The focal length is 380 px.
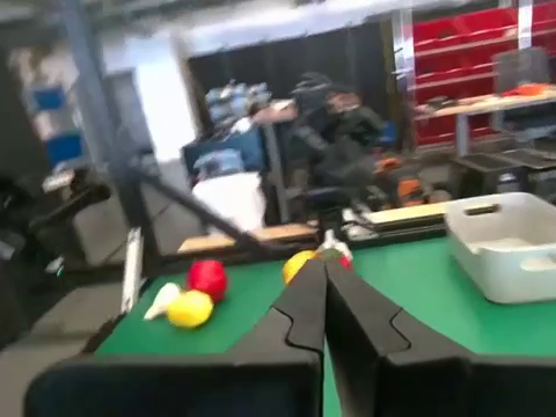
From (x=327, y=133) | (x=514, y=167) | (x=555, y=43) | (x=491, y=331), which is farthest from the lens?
(x=555, y=43)

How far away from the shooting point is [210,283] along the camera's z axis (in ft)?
1.915

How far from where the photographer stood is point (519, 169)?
1.965 metres

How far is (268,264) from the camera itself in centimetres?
71.6

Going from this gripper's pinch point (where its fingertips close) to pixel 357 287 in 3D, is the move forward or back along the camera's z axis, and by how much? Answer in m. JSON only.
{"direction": "back", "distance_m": 0.024}

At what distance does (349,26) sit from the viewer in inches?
146.68

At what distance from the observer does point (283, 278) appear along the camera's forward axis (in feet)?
2.126

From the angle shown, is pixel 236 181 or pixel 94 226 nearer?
pixel 236 181

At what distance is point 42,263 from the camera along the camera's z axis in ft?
2.559

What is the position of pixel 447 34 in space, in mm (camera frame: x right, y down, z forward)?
(1663, -1708, 3615)

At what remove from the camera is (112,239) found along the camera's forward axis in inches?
141.89

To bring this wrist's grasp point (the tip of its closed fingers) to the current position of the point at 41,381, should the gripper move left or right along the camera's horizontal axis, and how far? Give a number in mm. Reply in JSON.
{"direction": "left", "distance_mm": 36}

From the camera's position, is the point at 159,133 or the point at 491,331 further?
the point at 159,133

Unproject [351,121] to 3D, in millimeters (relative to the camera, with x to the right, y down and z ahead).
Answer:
(105, -125, 535)

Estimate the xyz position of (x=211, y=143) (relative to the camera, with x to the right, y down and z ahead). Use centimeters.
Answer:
(-49.0, -48.3, 280.1)

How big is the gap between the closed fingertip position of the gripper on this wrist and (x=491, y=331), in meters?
0.419

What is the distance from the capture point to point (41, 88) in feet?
11.781

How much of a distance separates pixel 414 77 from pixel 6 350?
13.081ft

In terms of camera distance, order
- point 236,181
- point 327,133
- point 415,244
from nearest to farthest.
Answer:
point 327,133, point 415,244, point 236,181

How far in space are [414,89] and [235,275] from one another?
12.017 ft

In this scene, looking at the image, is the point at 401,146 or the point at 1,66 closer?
the point at 1,66

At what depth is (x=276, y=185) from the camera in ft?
9.964

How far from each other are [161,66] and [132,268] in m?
3.864

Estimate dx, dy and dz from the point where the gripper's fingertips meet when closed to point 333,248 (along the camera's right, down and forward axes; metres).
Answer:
(0.072, 0.043, 0.476)

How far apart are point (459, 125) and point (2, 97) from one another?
11.113 feet

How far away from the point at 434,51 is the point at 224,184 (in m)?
2.634

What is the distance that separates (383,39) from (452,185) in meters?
2.048
